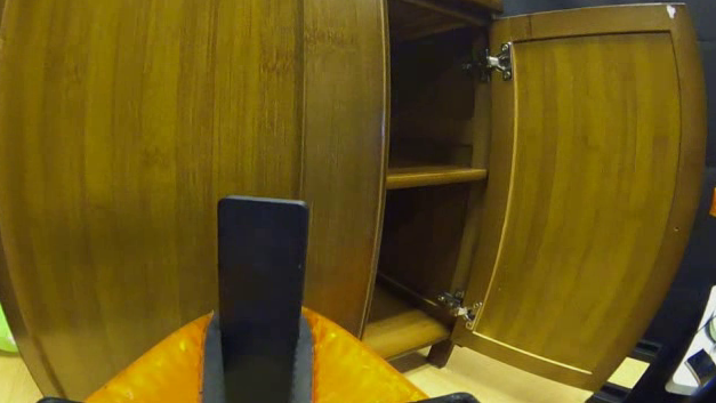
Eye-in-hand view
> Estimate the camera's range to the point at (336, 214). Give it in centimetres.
14.1
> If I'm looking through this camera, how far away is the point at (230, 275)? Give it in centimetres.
10.9
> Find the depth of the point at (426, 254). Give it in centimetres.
52.2
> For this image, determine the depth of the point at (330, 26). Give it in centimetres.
12.3
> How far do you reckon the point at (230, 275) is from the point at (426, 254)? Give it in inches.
17.3
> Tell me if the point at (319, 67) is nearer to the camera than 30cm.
yes
